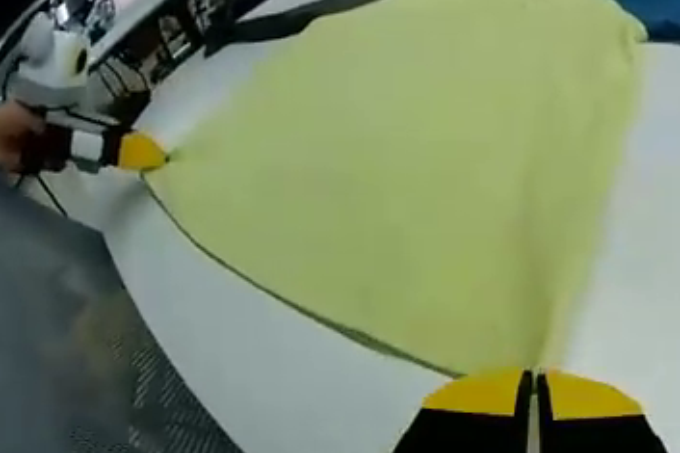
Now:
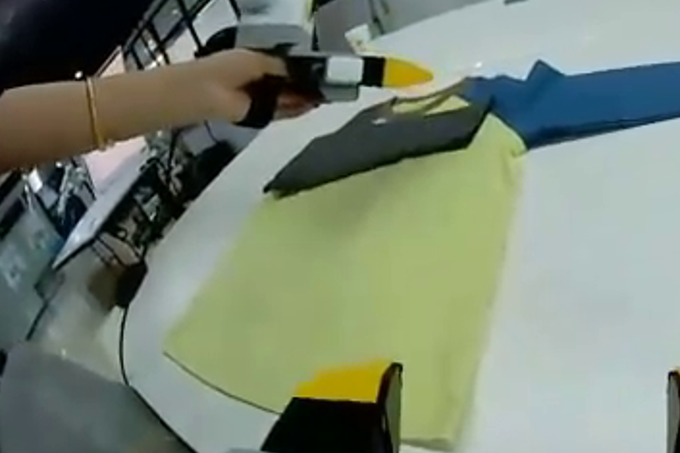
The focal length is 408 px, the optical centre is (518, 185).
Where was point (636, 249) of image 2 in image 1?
out of view
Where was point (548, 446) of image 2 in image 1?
out of view
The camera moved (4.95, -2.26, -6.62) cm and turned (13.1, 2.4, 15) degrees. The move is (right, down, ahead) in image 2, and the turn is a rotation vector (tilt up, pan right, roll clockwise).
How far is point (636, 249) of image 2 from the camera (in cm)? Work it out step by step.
In image 1: out of view, so can't triangulate
Estimated depth: about 23.0 cm
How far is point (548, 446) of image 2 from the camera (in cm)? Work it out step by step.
In image 1: out of view, so can't triangulate
Estimated depth: about 15.4 cm
